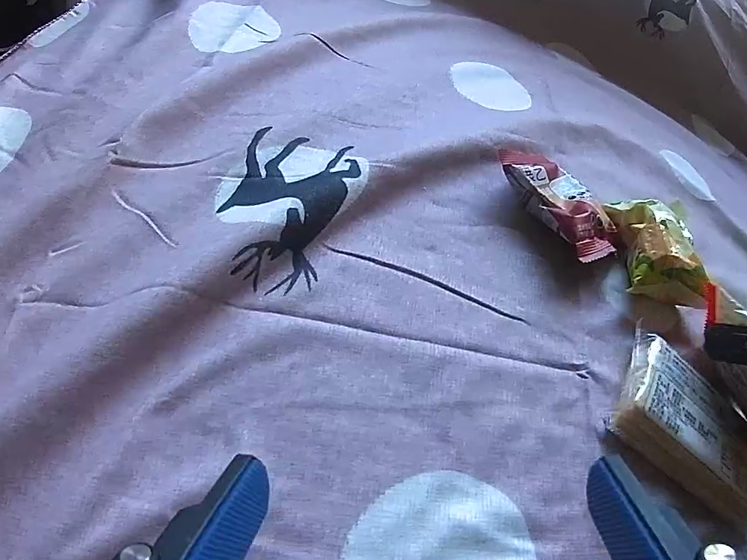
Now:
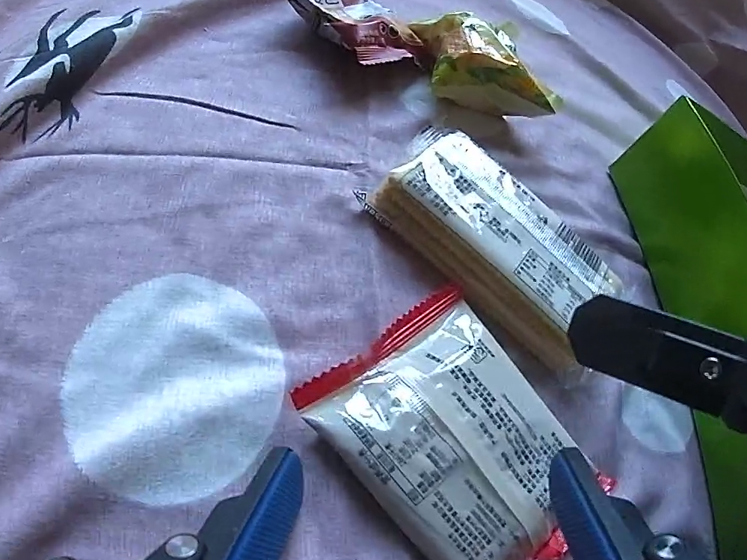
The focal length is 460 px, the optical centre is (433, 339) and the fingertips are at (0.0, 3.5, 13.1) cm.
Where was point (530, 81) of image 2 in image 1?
[706, 279]
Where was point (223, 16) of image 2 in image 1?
[439, 174]
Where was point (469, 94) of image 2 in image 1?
[659, 290]
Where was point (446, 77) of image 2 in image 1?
[645, 277]
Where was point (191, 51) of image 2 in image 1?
[416, 215]
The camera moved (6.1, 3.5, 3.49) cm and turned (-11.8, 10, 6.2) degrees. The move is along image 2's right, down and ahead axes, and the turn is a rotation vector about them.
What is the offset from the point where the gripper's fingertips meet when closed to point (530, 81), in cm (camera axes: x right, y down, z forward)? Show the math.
Same point in image 1: (706, 279)
Lens distortion: too large to triangulate
Estimated depth ~ 20.9 cm
Right of the camera ~ 5.1 cm
Down from the camera ~ -13.4 cm
From the fingertips = (right, down, depth) - fingertips = (5.1, -13.4, 20.9) - (0.0, 3.5, 13.1) = (5.1, -16.9, 7.8) cm
Between the fingers? no
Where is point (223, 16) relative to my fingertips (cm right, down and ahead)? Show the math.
Same point in image 1: (439, 174)
Lens distortion: too large to triangulate
Estimated depth ~ 17.6 cm
Right of the camera ~ -10.9 cm
Down from the camera ~ -16.8 cm
From the fingertips = (right, down, depth) - fingertips = (-10.9, -16.8, 17.6) - (0.0, 3.5, 13.1) = (-10.9, -20.3, 4.5) cm
Between the fingers? no
